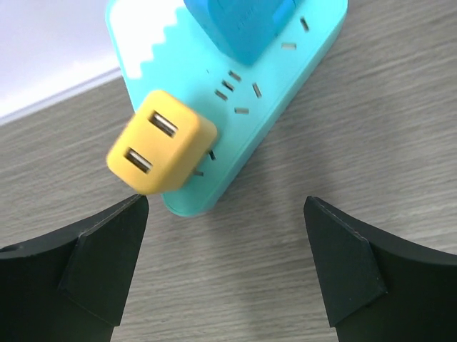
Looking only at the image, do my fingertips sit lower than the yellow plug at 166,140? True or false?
True.
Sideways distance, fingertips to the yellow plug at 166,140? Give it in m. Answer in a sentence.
Relative to the jaws, the side-to-side position of the yellow plug at 166,140 is 0.022 metres to the left.
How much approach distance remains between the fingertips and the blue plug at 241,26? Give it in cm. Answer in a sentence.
The axial distance from the jaws to the blue plug at 241,26 is 3.9 centimetres.
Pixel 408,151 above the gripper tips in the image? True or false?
True.
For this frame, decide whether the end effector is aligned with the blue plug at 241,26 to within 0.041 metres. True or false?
false
